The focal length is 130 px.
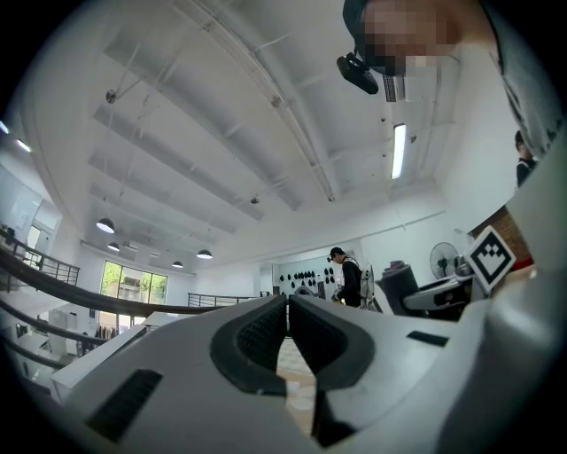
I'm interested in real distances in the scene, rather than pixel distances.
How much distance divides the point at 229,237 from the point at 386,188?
18.567 feet

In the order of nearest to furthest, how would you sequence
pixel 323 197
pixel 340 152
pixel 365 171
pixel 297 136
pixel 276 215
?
pixel 297 136
pixel 340 152
pixel 365 171
pixel 323 197
pixel 276 215

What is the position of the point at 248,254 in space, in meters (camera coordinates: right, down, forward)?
(-1.269, 0.925, 4.454)

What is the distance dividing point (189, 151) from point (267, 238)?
319.5 cm

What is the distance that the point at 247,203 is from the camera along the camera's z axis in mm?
4007

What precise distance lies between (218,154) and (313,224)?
2.892m

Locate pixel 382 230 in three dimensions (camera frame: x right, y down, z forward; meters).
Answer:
(2.277, 0.066, 2.730)

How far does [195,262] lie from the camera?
5844 millimetres

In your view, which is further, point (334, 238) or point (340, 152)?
point (334, 238)

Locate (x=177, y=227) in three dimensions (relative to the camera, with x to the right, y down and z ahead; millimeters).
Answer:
(-4111, 6, 4282)

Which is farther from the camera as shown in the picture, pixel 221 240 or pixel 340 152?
pixel 221 240

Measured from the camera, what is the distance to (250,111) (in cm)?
171.5

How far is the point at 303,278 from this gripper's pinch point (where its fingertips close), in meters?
5.452

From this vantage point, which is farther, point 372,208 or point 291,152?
point 372,208

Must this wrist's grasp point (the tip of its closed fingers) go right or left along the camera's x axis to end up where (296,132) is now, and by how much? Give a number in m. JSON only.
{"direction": "right", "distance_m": 0.175}

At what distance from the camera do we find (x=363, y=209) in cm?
308.8

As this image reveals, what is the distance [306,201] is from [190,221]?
408.1 centimetres

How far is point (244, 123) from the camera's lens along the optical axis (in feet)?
6.270

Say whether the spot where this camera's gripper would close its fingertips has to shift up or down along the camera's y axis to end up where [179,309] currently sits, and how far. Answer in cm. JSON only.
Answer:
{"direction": "down", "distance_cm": 43.7}

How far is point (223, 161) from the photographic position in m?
2.601

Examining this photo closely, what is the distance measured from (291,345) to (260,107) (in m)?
2.883

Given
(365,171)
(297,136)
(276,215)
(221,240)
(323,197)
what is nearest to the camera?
(297,136)

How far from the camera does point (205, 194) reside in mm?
3333

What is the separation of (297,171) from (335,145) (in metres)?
1.015

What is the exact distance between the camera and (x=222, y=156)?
2.470m

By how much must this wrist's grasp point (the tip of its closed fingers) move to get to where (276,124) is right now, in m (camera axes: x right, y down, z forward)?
(-0.153, -1.813, 1.837)

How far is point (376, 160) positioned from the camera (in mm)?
2444
